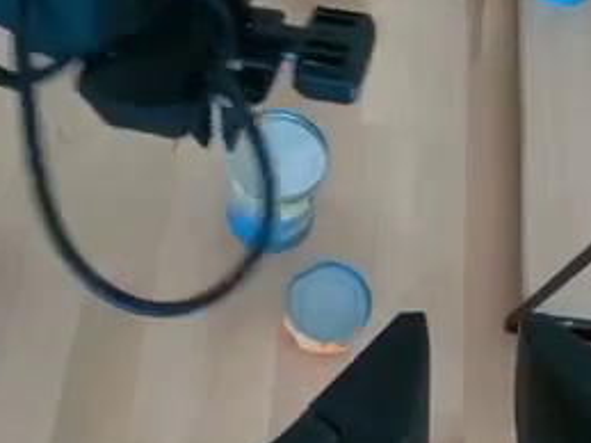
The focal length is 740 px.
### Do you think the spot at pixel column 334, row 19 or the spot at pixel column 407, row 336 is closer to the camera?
The spot at pixel column 407, row 336

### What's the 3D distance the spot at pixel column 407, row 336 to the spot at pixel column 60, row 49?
0.247 m

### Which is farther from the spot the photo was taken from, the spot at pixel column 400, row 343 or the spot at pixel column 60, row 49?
The spot at pixel column 60, row 49

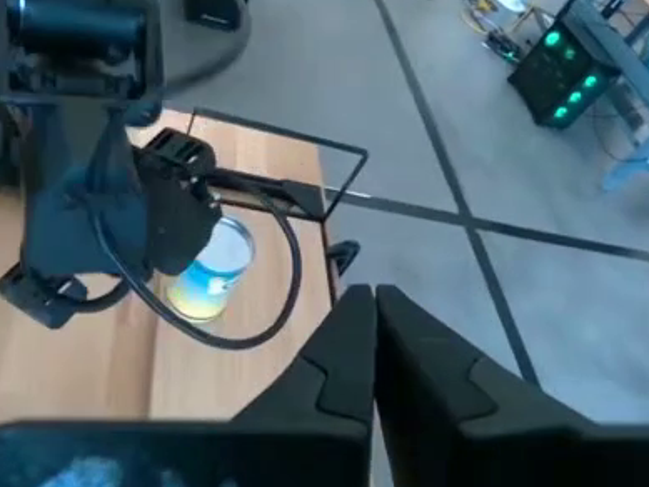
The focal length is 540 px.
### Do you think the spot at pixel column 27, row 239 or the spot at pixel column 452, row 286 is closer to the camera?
The spot at pixel column 27, row 239

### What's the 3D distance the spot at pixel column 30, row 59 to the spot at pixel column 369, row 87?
2.727 m

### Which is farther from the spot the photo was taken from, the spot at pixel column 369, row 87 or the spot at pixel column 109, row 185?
The spot at pixel column 369, row 87

